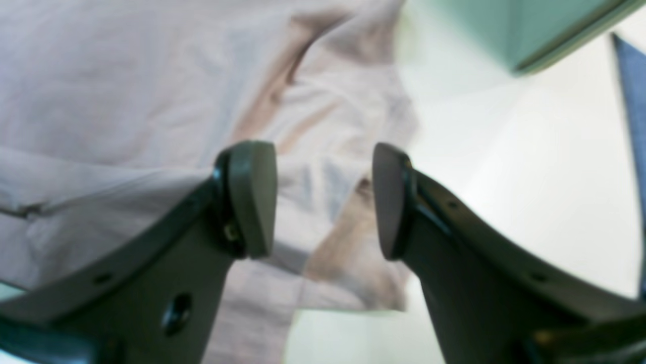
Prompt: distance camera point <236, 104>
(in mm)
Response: roughly 221mm

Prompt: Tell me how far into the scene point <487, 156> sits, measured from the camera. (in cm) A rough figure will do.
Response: roughly 25cm

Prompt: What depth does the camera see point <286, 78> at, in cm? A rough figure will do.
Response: roughly 24cm

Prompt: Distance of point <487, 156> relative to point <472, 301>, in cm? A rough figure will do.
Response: roughly 23cm

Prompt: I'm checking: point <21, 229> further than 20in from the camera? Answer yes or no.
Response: no

